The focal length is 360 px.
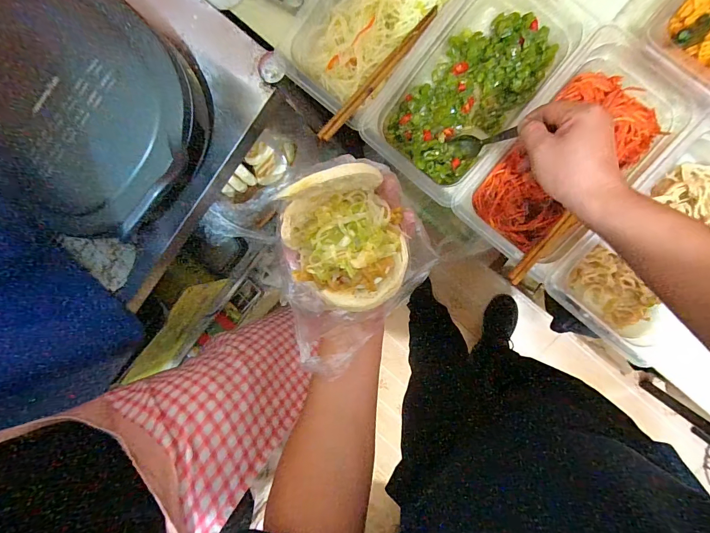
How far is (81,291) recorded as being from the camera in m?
0.555

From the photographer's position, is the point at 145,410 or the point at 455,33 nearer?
the point at 145,410

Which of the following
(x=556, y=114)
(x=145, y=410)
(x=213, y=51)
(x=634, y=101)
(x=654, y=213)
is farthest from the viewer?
(x=213, y=51)

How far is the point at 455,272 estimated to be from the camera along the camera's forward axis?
1164 mm

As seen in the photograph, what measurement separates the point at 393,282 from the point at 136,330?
511mm

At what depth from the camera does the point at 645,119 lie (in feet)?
1.376

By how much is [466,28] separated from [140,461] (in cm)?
58.8

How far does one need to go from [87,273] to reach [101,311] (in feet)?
0.206

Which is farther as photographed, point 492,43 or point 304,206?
point 492,43

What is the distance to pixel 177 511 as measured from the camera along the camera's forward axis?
0.318m

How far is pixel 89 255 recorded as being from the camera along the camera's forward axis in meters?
0.567

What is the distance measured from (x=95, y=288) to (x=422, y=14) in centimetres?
61.6

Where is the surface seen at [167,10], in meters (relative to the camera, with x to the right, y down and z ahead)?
(-0.251, -0.343, 0.501)

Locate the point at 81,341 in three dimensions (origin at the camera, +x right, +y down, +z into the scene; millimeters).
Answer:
(-403, 111, 542)

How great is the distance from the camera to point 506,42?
43.6 centimetres

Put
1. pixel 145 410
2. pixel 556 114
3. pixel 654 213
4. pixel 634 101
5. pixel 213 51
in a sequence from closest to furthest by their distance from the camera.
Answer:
pixel 654 213 → pixel 556 114 → pixel 145 410 → pixel 634 101 → pixel 213 51

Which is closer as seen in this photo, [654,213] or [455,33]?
[654,213]

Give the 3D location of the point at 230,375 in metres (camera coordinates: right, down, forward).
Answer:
(-0.157, 0.139, 0.460)

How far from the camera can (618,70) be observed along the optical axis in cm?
41.7

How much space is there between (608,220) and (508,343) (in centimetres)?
90.7

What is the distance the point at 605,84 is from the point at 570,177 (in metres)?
0.208

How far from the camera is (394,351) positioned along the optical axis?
4.222 feet

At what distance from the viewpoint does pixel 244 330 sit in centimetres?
58.7
